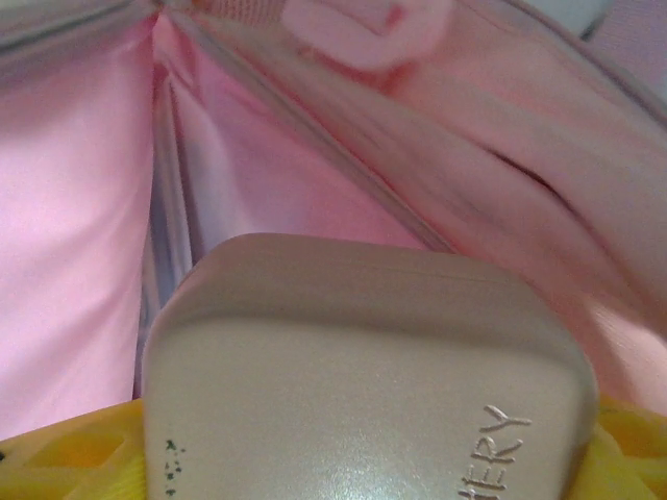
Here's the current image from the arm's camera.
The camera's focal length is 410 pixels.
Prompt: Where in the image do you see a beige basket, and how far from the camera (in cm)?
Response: I'd need a view that shows the beige basket, and this one doesn't.

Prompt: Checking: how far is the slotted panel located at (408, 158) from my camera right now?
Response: I can't answer that: there isn't a slotted panel in the photo.

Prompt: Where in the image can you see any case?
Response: (365, 365)

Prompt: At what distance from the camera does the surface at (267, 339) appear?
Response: Estimated at 5.8 cm.

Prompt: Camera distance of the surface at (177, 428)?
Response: Estimated at 6.1 cm.

